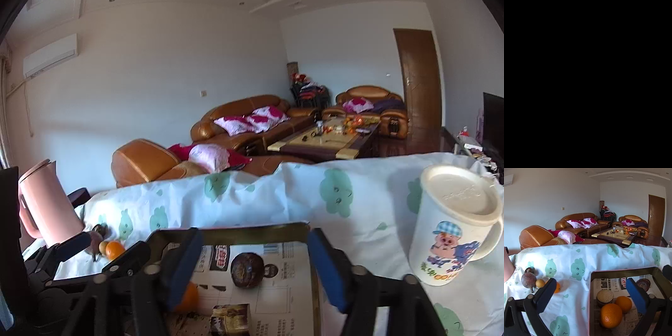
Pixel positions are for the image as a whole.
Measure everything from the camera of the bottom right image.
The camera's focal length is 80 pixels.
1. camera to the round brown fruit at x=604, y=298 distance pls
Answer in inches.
5.5 in.
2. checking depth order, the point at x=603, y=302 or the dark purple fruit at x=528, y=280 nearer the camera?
Going with the point at x=603, y=302.
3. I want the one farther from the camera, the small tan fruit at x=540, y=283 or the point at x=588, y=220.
My answer is the point at x=588, y=220.
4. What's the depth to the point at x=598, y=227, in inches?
It's 107.0 in away.
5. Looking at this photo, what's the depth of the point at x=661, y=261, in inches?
Its depth is about 8.6 in.
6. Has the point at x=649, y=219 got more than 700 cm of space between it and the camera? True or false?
False.
